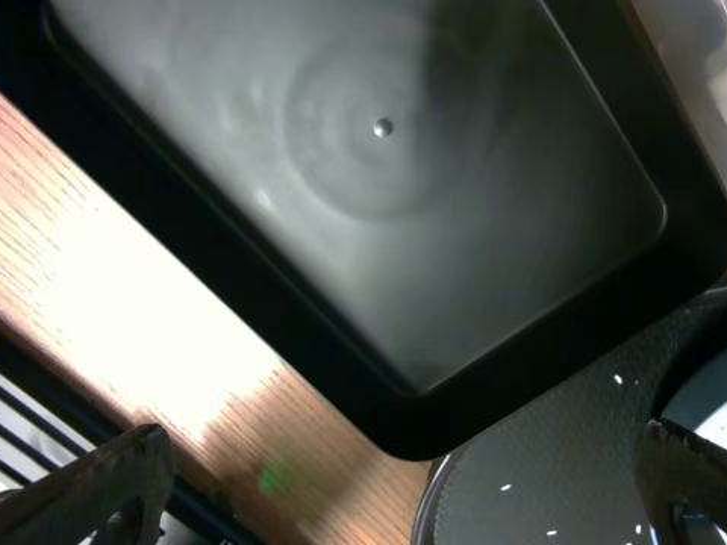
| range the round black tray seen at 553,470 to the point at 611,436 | 40 millimeters |
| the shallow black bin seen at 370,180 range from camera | 232 millimeters |
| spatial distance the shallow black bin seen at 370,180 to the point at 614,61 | 119 millimeters |
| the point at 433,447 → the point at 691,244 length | 163 millimeters |
